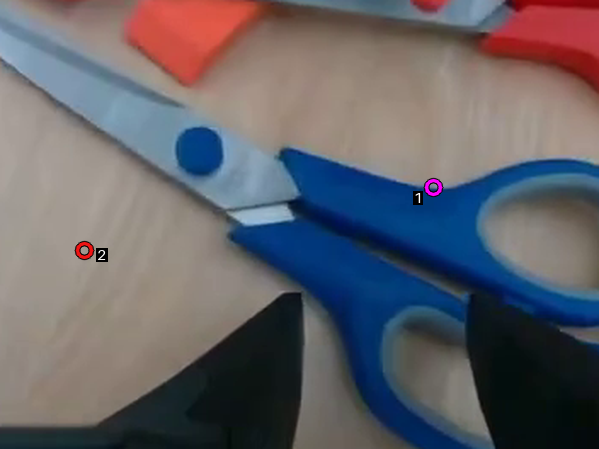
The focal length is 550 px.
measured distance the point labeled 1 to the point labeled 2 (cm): 8
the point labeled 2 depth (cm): 12
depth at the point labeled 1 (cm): 12
